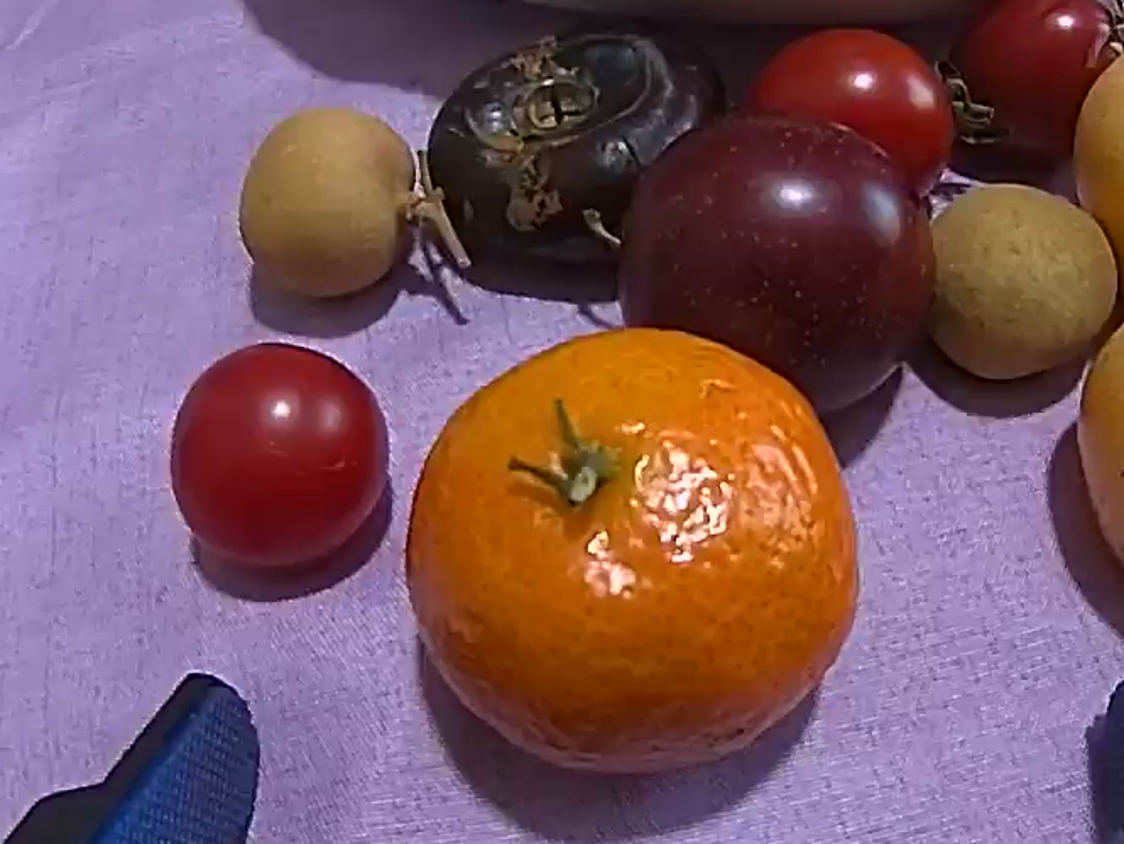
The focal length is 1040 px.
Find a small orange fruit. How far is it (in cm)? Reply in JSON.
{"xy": [634, 521], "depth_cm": 8.8}
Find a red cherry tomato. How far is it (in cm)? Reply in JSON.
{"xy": [276, 445], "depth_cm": 11.2}
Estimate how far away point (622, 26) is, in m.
0.16
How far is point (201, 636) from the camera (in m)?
0.12
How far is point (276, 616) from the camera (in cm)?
12.3
